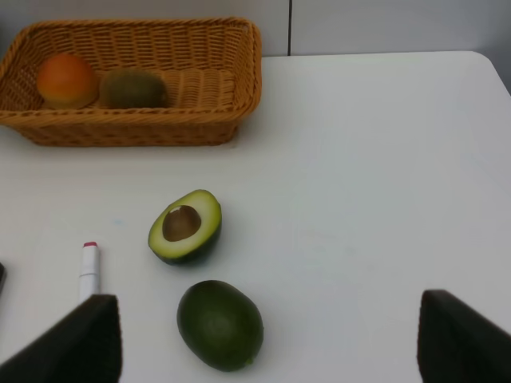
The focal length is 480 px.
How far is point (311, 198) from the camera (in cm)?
50.9
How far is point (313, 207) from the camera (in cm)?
50.1
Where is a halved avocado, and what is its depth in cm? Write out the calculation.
Pixel: (185, 226)
Endpoints: (159, 258), (216, 201)
Size in pixels = √((216 − 159)² + (258 − 201)²) = 81 px
Real size ≈ 7.5 cm
Depth = focal length × real size ÷ size in pixels = 480 × 7.5 ÷ 81 = 44.4 cm
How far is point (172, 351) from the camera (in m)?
0.399
